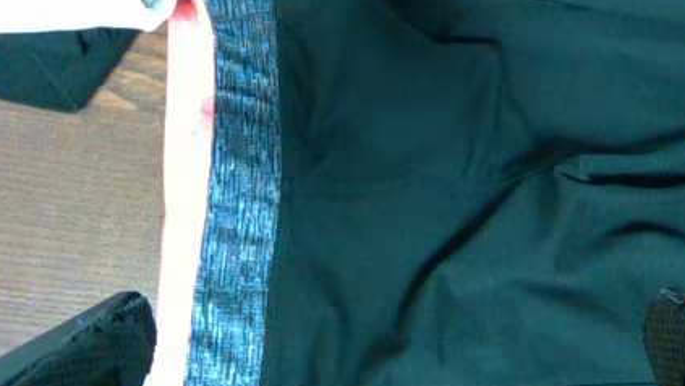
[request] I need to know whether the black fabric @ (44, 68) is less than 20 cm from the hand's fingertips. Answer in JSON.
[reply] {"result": false}
